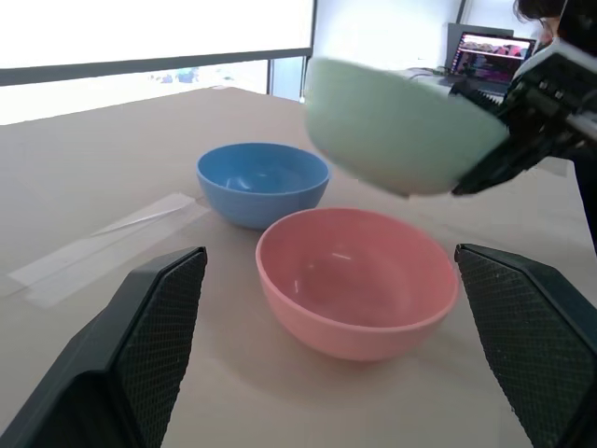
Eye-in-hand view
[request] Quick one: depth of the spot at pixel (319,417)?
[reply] 0.208 m
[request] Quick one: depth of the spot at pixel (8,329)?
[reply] 0.251 m
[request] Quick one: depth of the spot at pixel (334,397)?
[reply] 0.220 m
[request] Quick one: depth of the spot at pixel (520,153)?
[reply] 0.233 m
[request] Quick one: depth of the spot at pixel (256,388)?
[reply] 0.222 m
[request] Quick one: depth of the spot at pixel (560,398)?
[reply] 0.064 m
